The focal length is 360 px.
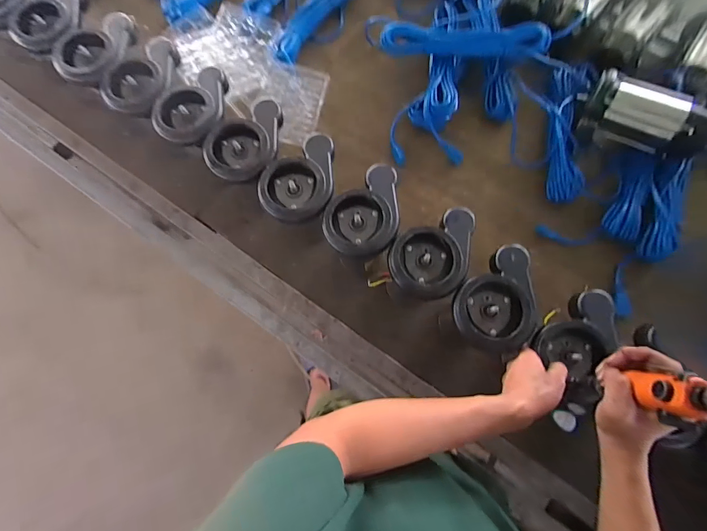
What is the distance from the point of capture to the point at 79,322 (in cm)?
155.4

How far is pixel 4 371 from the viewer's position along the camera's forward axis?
1577mm

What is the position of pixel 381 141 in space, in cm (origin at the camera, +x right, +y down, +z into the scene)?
(6.6, -29.0, 85.3)

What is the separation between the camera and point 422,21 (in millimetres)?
946

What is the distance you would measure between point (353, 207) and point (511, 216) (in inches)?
14.90

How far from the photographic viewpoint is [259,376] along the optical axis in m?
1.559

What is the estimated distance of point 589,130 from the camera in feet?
2.628

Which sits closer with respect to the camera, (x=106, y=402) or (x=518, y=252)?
(x=518, y=252)

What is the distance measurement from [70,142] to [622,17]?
140.5cm

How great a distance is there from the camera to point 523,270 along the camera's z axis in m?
0.572

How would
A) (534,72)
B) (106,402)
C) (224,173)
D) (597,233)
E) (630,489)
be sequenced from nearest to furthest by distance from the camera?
(630,489), (224,173), (597,233), (534,72), (106,402)

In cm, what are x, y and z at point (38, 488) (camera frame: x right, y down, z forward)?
(-127.7, 90.2, 147.7)

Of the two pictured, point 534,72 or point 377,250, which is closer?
point 377,250

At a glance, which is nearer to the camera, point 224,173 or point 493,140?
point 224,173

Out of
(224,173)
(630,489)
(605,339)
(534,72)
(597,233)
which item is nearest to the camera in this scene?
(630,489)

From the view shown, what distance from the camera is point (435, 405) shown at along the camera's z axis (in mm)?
429

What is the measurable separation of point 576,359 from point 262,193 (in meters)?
0.555

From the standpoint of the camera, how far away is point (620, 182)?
2.635 feet

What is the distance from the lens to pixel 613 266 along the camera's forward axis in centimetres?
76.2

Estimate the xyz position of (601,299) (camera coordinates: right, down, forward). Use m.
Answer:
(0.384, 0.053, 0.563)

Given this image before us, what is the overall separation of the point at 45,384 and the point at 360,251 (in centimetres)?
176.0

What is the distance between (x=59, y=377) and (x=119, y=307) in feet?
1.363

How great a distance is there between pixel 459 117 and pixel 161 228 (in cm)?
74.9
